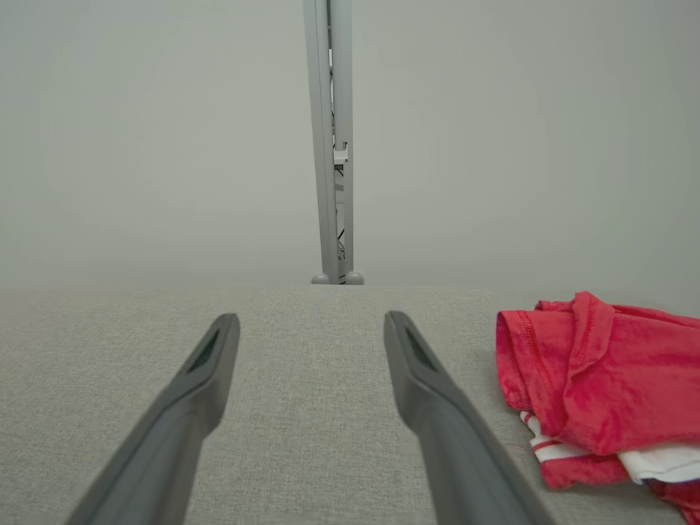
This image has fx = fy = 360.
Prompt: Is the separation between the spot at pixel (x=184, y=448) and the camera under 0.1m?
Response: yes

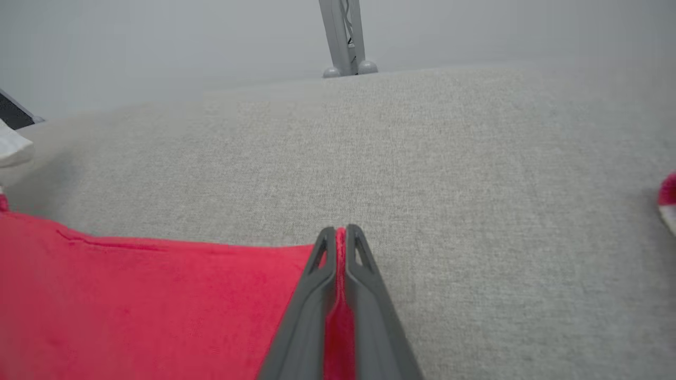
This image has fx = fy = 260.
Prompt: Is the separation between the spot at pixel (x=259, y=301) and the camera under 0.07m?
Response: no

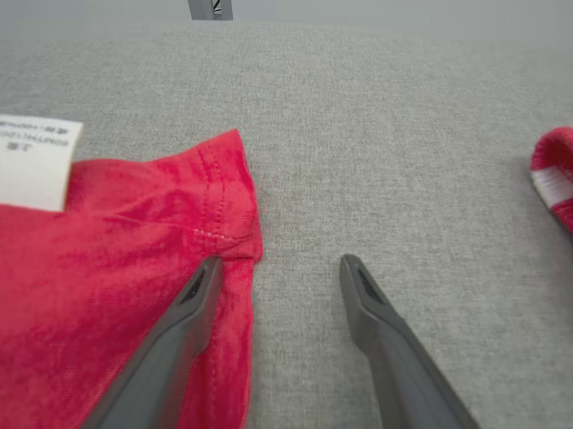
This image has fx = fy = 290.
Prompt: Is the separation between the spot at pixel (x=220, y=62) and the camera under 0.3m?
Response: yes

